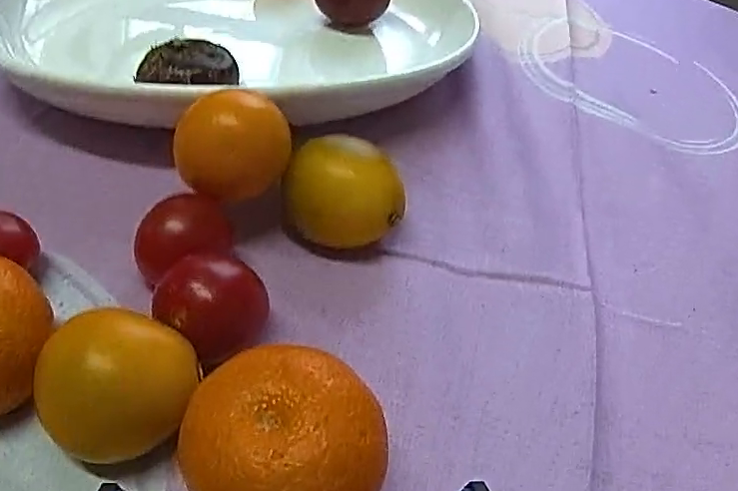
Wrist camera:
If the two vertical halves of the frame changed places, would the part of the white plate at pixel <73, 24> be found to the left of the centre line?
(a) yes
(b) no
b
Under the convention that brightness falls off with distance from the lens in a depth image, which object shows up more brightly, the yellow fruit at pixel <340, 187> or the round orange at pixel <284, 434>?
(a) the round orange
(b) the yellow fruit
a
